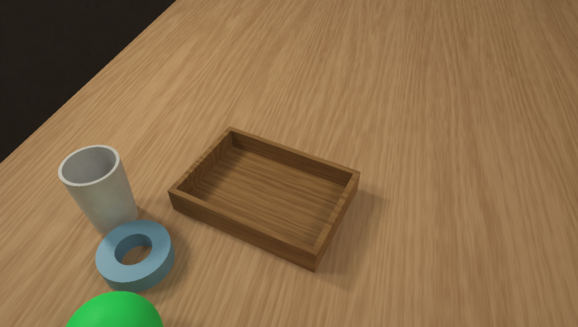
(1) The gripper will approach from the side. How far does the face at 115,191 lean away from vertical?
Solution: 2 degrees
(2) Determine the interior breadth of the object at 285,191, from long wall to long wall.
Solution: 10 cm
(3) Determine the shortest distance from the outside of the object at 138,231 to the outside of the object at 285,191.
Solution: 3 cm
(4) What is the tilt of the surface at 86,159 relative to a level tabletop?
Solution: 88 degrees
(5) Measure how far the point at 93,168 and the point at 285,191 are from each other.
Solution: 19 cm
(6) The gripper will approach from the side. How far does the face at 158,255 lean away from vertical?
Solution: 90 degrees
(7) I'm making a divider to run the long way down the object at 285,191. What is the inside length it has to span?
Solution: 15 cm
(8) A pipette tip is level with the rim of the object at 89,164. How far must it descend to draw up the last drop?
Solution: 7 cm
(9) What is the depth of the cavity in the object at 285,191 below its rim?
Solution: 2 cm
